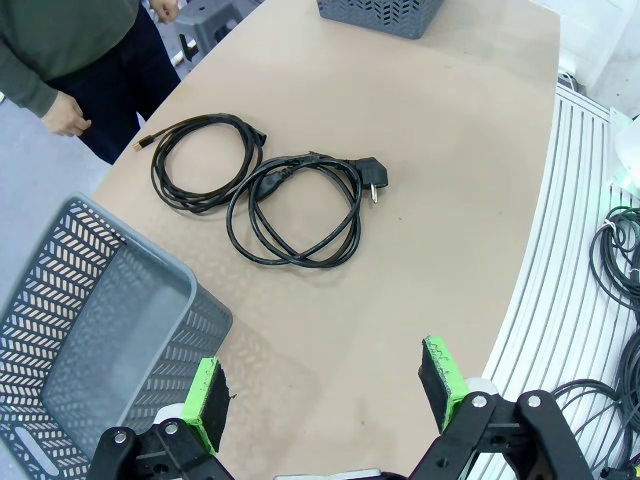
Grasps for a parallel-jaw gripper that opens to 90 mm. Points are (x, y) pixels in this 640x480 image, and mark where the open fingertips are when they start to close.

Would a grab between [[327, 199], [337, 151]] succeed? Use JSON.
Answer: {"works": true}

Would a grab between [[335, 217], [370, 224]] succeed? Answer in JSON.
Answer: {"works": true}

